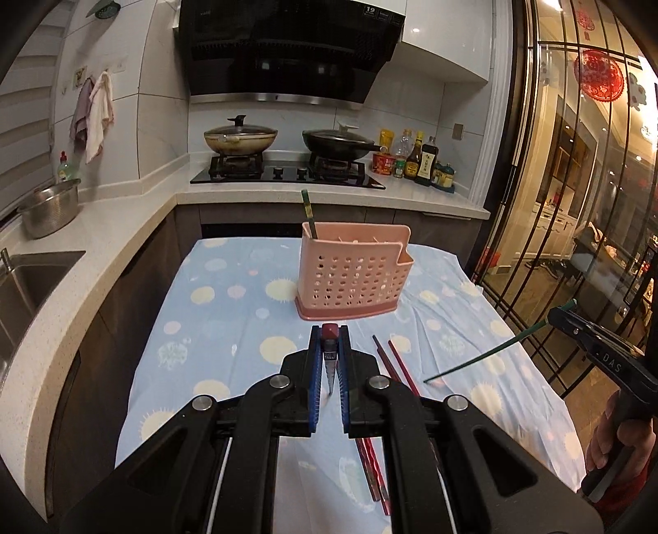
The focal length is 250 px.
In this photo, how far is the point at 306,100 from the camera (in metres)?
1.060

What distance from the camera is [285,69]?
884 mm

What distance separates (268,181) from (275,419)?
34.97 inches

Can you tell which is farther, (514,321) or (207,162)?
(207,162)

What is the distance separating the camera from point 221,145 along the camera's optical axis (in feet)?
2.707

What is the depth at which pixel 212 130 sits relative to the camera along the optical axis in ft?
2.803

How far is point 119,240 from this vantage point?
0.414m

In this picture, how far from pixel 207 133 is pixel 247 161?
219 mm

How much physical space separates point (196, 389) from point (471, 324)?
1.593ft

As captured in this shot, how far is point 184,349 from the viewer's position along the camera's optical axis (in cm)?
30.6

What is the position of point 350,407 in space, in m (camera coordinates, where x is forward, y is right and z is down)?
(0.066, 0.006, 0.041)

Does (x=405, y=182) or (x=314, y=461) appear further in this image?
(x=405, y=182)

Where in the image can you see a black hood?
(288, 45)

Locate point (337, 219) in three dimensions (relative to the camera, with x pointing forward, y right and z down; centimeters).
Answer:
(89.2, 2.9, -17.1)

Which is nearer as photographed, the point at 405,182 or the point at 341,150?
the point at 341,150

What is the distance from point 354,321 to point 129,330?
48.7 centimetres

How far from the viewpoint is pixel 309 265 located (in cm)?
35.3

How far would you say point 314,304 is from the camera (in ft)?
1.291
